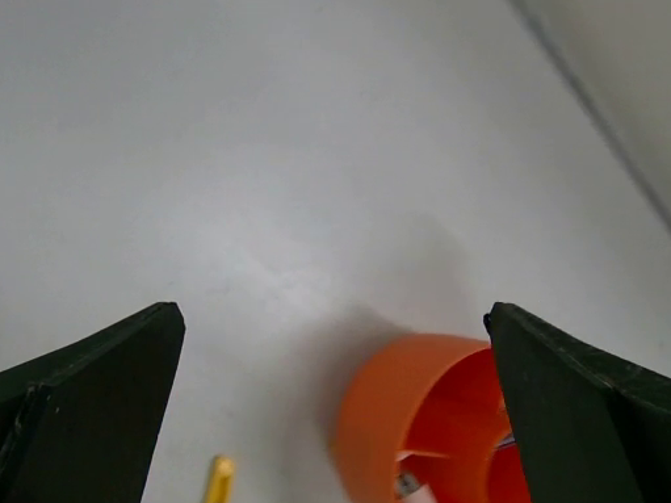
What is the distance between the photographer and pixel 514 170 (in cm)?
46.0

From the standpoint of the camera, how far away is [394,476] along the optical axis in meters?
0.281

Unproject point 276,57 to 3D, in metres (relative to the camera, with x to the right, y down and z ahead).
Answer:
(-0.040, -0.131, 0.349)

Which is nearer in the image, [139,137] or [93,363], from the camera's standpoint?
[93,363]

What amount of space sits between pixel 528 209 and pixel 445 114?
125 millimetres

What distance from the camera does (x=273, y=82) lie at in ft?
1.143

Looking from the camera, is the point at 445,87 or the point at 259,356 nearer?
the point at 259,356

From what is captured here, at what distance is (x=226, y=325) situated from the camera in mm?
331

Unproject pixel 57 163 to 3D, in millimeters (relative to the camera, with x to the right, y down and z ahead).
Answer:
(-152, -48, 286)

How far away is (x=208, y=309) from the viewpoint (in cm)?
32.5

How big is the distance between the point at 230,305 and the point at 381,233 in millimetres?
126

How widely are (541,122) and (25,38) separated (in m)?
0.413

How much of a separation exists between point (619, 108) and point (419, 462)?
0.424 metres

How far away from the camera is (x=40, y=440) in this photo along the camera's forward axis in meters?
0.085

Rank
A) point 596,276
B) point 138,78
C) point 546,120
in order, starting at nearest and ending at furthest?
point 138,78, point 546,120, point 596,276

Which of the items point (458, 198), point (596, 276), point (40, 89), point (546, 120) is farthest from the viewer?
point (596, 276)

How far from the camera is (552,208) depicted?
1.592 feet

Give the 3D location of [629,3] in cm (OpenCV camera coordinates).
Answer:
(25.2, -21.3, 42.9)

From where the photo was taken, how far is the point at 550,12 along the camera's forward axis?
47.8 cm

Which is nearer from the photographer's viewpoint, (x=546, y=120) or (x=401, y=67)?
(x=401, y=67)

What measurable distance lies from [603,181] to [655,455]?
527 mm

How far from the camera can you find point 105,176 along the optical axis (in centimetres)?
29.8

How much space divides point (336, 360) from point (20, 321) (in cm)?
19.7
